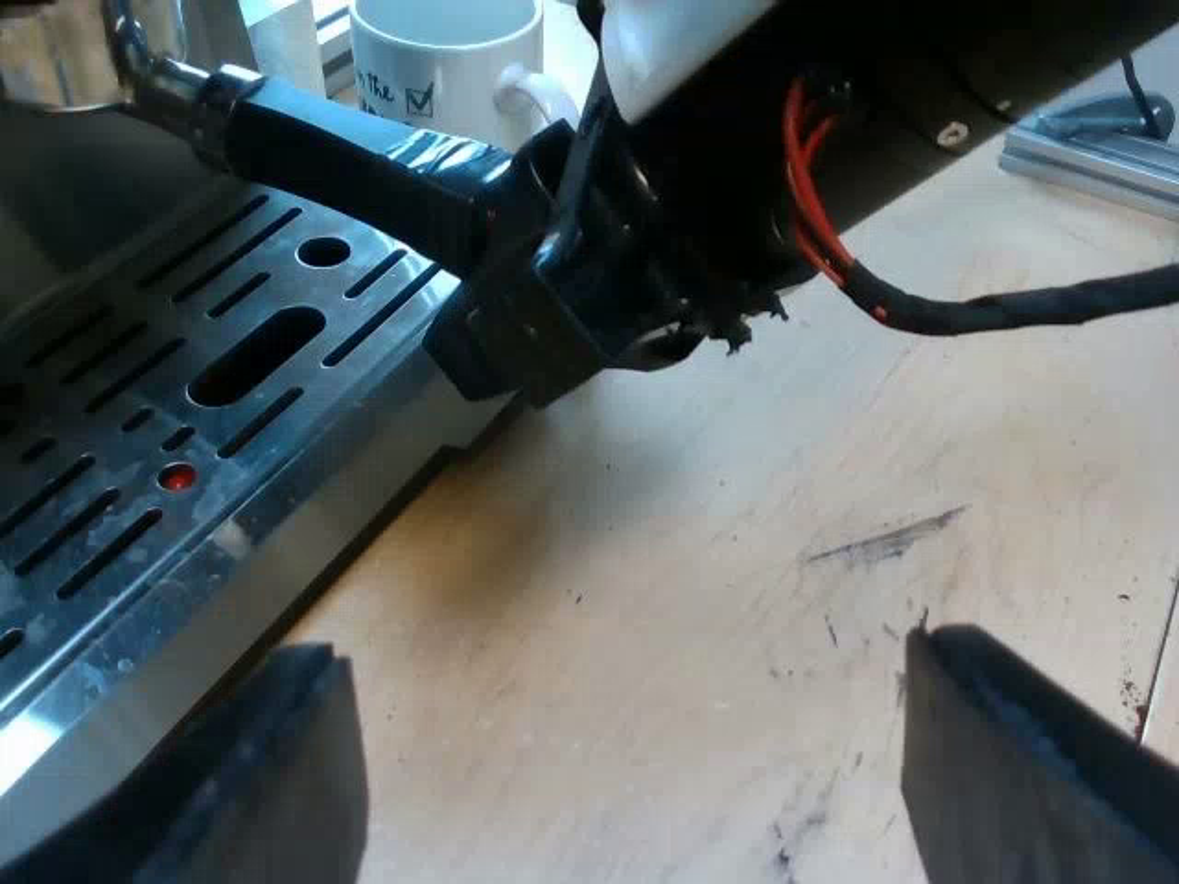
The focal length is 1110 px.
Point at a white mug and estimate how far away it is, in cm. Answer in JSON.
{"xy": [444, 65], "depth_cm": 44.7}
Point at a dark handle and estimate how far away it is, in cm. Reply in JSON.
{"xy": [424, 185], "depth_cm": 25.9}
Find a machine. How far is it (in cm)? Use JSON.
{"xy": [251, 339], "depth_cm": 37.3}
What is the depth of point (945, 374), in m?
0.47
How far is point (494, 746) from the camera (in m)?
0.34
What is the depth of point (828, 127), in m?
0.22
